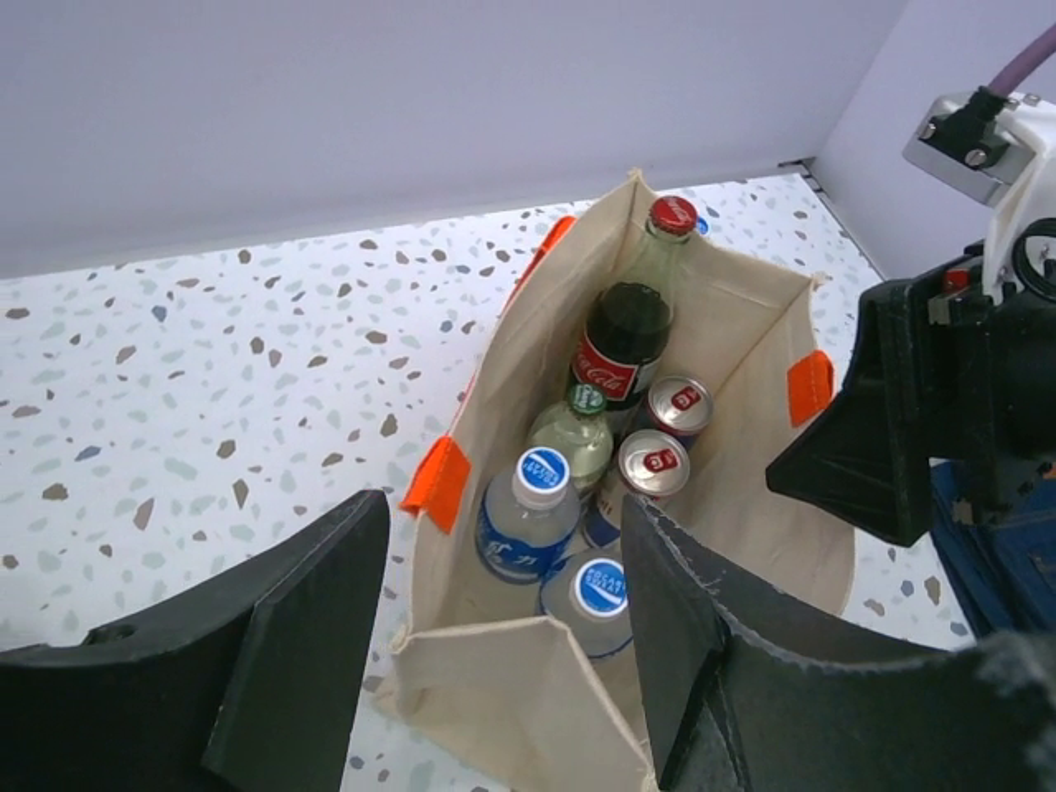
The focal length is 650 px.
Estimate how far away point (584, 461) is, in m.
0.463
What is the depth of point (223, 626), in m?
0.074
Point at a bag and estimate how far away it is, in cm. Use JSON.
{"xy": [492, 677], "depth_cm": 31.7}
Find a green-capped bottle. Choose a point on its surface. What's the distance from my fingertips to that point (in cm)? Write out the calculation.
Where the fingertips would meet: pixel (503, 507), depth ≈ 14.8 cm
Green-capped bottle: pixel (570, 428), depth ≈ 44.6 cm
Forward = object depth − fingertip depth = 44.6 − 14.8 = 29.8 cm
Right of the fingertips ≈ 3.0 cm
Down from the fingertips ≈ -0.6 cm
Distance = √(forward² + right² + down²) = √(29.8² + 3.0² + (-0.6)²) = 30.0 cm
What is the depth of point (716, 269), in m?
0.410
